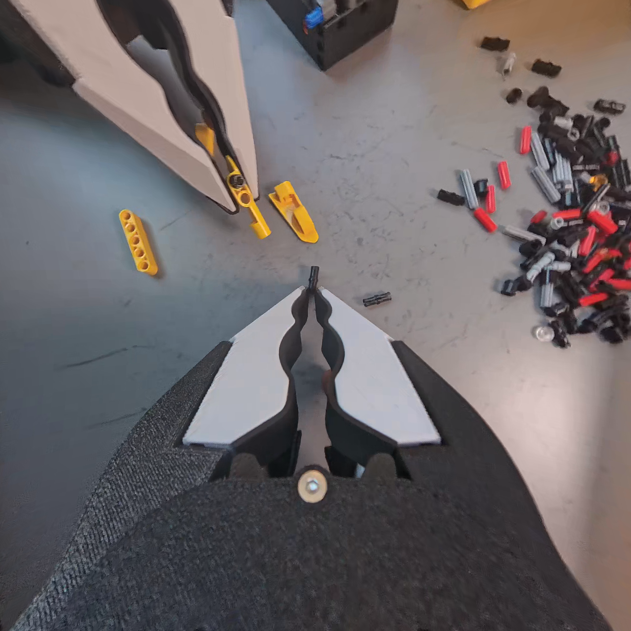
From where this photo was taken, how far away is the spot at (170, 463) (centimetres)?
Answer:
Roughly 5.9 centimetres from the viewpoint.
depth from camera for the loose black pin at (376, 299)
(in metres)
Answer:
Its depth is about 0.152 metres.
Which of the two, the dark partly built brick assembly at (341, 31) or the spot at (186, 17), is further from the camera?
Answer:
The dark partly built brick assembly at (341, 31) is more distant.
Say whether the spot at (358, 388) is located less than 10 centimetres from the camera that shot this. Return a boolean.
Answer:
true
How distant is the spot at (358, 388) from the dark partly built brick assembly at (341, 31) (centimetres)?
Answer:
Straight line: 20.0 centimetres.
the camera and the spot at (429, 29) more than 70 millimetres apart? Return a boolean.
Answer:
true
